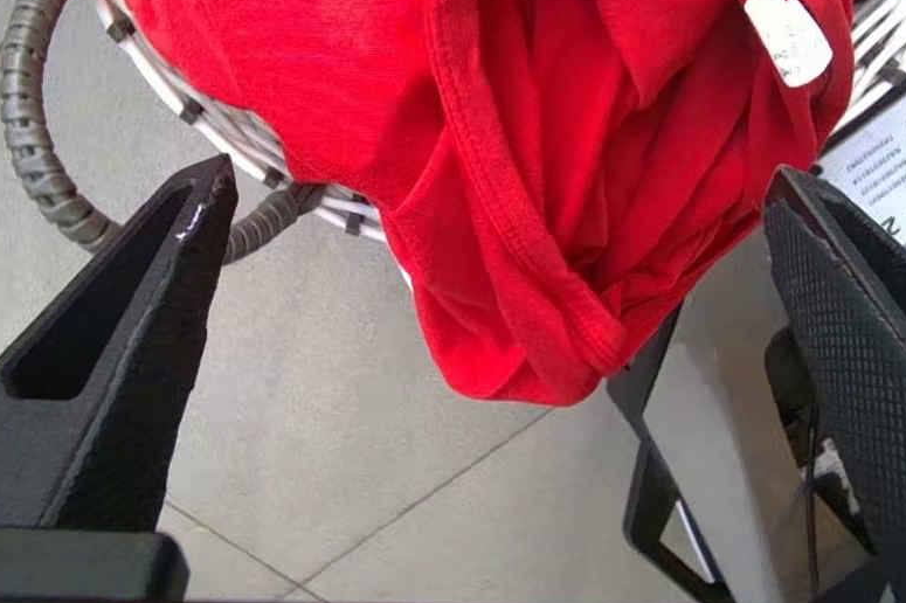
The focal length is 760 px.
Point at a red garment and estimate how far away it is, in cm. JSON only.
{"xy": [483, 39], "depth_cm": 20.2}
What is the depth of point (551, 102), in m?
0.22
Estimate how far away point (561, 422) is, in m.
0.82
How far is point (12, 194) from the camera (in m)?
0.62
